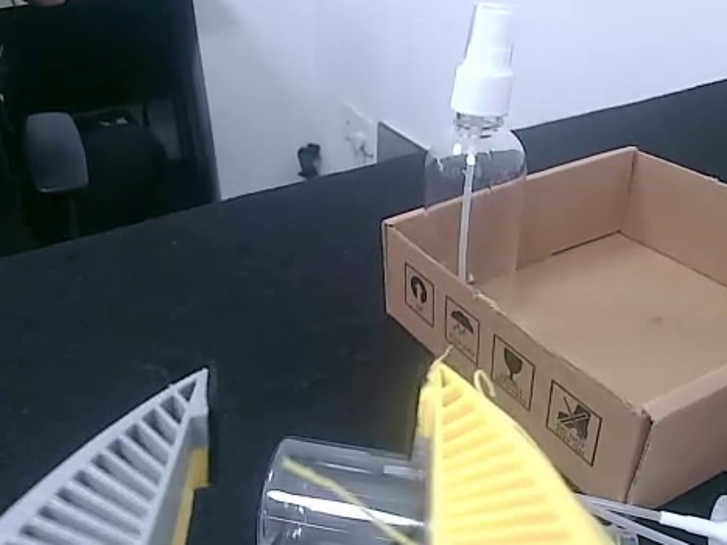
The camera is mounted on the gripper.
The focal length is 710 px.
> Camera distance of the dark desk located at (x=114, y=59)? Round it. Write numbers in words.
One hundred fifty-eight centimetres.
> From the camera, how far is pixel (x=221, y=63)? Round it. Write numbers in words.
One hundred sixty-four centimetres.
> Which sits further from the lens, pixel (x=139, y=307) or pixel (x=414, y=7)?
Pixel (x=414, y=7).
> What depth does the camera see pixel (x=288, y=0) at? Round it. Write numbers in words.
One hundred sixty-two centimetres.
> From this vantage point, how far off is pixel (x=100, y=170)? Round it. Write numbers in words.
One hundred six centimetres.
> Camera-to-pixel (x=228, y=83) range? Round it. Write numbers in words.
One hundred sixty-seven centimetres.
